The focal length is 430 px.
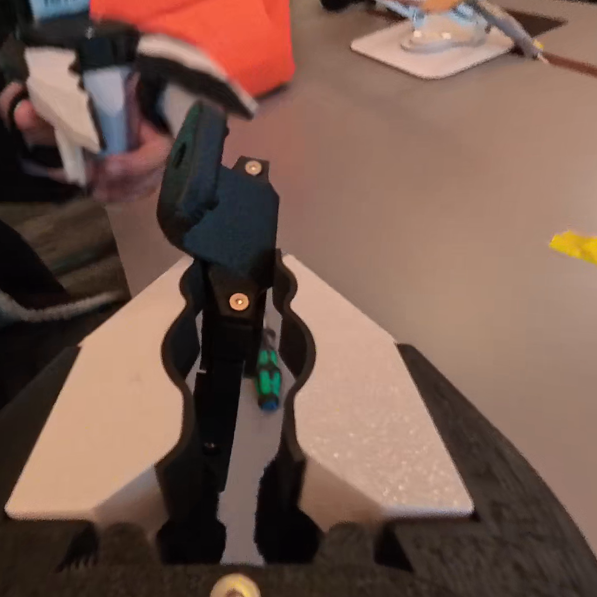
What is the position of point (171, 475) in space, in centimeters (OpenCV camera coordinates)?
(-2.1, 2.9, 6.7)

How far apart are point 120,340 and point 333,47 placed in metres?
0.819

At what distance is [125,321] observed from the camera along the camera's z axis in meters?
0.098

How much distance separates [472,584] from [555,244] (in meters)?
0.381

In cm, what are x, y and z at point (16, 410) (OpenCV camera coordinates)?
(-5.2, 2.0, 7.3)

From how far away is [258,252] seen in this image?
0.447ft

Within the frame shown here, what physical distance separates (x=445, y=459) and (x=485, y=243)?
355 millimetres

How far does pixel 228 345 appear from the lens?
0.439ft

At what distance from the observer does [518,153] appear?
477 mm

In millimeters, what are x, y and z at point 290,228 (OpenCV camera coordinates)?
(-12, -71, 446)

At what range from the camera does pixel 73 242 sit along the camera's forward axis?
170.5cm

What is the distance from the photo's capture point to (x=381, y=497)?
0.066 m

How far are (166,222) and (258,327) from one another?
0.045m

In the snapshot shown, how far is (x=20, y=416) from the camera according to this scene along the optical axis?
0.071 metres

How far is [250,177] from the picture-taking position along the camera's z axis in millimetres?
142

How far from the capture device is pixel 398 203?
17.73 inches
